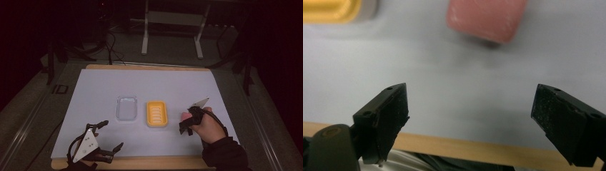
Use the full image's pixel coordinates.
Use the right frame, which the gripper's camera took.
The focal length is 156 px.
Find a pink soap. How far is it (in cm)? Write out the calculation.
Position in the image: (486, 18)
Opposite edges: (446, 21), (519, 21)
Size in pixels = 519 - 446 = 73 px
True size ≈ 5.1 cm
Distance from the camera = focal length * true size / size in pixels = 156 * 5.1 / 73 = 10.9 cm
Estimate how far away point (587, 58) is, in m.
0.132
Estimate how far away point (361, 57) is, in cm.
16.3
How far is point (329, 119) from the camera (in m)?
0.199
